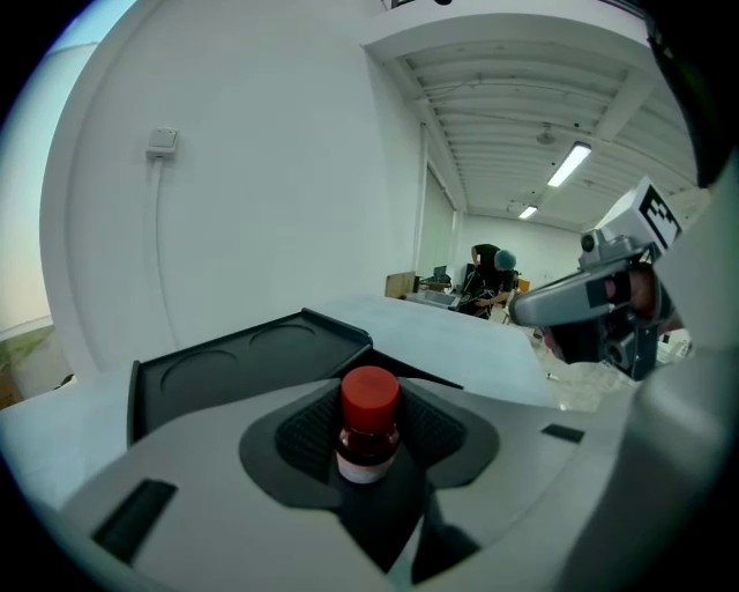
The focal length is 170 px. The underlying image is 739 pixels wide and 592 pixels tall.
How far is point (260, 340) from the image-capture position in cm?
19.0

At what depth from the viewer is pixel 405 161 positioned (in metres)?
1.26

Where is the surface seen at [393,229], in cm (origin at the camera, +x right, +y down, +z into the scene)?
(18.4, -51.2, 129.9)

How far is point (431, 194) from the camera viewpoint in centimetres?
241.3

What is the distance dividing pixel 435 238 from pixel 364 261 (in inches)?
96.96

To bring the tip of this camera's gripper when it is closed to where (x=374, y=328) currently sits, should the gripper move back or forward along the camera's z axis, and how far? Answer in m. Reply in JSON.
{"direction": "forward", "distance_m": 0.289}

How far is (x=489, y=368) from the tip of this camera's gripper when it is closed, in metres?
0.27

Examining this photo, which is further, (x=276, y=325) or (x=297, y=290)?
(x=297, y=290)

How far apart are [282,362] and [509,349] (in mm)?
433

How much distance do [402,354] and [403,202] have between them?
54.85 inches

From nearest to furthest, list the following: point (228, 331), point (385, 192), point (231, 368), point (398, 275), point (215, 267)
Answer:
point (231, 368), point (215, 267), point (228, 331), point (385, 192), point (398, 275)

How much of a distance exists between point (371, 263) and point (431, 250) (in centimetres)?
214.3

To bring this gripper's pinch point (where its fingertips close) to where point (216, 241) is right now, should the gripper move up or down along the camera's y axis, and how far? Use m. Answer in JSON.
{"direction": "up", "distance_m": 0.218}

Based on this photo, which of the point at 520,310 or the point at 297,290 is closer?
the point at 520,310

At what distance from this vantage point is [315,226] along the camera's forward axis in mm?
714

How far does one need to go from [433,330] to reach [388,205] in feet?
3.46

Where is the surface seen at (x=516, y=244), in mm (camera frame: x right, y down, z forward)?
(4026, -1392, 3838)

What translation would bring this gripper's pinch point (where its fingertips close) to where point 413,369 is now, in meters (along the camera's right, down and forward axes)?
(0.041, 0.028, 0.071)

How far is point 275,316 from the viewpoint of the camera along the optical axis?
2.101 feet

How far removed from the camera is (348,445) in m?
0.08

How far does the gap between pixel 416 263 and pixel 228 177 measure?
167.9cm

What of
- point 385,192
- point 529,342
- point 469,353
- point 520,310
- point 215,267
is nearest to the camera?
point 520,310

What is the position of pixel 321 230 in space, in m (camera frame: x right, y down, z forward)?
(-0.216, -0.293, 0.746)

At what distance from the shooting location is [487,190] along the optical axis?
9.881ft

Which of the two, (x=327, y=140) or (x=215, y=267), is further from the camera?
(x=327, y=140)

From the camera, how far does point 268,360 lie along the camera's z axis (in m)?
0.16

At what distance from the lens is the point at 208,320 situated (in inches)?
17.10
